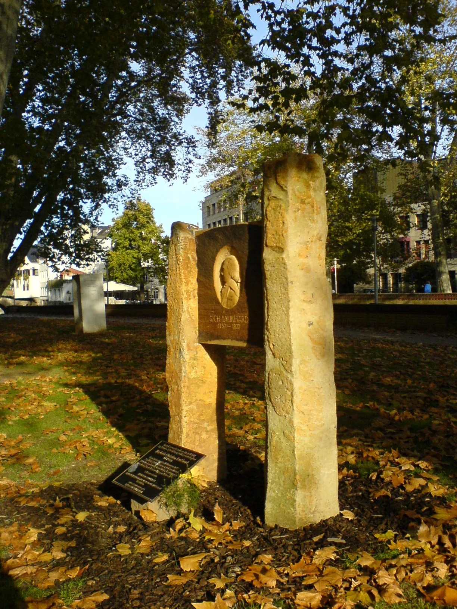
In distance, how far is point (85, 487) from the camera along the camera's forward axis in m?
5.16

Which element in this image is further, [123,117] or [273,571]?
[123,117]

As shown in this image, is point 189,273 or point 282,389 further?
point 189,273

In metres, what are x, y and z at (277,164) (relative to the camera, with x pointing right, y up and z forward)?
(0.34, 0.97, 3.89)

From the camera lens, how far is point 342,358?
10.7 meters

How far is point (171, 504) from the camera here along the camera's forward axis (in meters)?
4.41

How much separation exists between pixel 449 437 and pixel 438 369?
387 cm

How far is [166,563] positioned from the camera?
369cm

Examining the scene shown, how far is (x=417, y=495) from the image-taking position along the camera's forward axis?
14.0 feet

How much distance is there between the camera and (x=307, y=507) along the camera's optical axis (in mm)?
3910

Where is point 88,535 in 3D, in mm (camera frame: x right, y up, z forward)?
(-1043, -1721, 4168)

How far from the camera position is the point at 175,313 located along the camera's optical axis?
194 inches

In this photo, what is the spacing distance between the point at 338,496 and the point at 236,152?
97.3ft

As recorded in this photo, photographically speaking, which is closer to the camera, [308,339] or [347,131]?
[308,339]

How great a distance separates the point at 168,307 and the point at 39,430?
3012mm

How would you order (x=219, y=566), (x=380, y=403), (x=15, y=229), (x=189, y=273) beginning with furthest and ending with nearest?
(x=15, y=229), (x=380, y=403), (x=189, y=273), (x=219, y=566)

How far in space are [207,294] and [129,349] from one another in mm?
8502

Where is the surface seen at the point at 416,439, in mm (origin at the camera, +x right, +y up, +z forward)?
(1955, -1400, 5824)

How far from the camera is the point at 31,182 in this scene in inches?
556

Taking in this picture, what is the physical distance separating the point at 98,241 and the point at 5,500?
17.5 meters

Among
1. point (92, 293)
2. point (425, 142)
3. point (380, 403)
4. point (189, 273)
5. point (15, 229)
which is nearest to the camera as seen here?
point (189, 273)

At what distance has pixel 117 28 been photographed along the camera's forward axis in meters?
11.9

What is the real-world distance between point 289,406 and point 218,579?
1170mm
